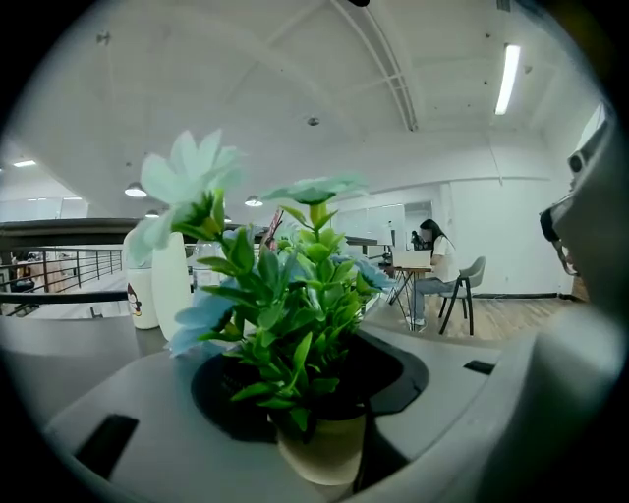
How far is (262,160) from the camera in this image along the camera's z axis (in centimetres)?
377.9

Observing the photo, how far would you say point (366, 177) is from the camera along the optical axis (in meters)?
3.038

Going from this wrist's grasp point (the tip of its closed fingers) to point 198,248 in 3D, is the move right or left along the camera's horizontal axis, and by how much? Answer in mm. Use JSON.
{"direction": "left", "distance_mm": 279}

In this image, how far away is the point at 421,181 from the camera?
234.6 cm

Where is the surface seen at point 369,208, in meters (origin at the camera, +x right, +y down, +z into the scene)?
(1.875, -1.464, 4.800)

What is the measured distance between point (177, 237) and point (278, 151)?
4.256 metres

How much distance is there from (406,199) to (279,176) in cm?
418.7

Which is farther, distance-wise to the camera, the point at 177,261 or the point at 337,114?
the point at 337,114

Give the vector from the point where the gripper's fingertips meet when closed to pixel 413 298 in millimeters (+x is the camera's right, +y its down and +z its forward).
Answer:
(1114, 477, 1351)

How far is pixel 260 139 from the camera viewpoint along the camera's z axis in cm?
292.7

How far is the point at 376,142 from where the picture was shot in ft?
9.000

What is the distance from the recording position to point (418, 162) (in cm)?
231.3

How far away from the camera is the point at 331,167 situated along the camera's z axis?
3.530 m

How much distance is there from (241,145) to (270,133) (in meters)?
0.879

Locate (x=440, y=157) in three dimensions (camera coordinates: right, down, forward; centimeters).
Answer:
(239.4, -177.9, 201.8)

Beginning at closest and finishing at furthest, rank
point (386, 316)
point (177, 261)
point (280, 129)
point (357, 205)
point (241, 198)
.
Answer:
point (177, 261) → point (386, 316) → point (280, 129) → point (357, 205) → point (241, 198)

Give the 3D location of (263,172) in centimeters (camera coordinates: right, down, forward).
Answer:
(-163.5, -258.1, 437.0)

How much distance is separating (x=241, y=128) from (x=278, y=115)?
35.08 inches

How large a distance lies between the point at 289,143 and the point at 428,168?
318.0 centimetres

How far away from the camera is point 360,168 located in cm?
309.1

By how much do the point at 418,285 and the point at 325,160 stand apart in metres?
3.645

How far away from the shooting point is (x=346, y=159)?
3.260 metres

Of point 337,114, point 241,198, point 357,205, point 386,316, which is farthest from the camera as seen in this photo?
point 241,198

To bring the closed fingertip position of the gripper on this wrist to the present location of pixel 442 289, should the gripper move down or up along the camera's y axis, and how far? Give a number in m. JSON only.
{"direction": "down", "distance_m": 0.346}

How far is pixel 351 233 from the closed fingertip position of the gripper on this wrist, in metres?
5.410

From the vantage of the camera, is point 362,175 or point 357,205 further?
point 357,205

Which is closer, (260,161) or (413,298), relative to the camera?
(413,298)
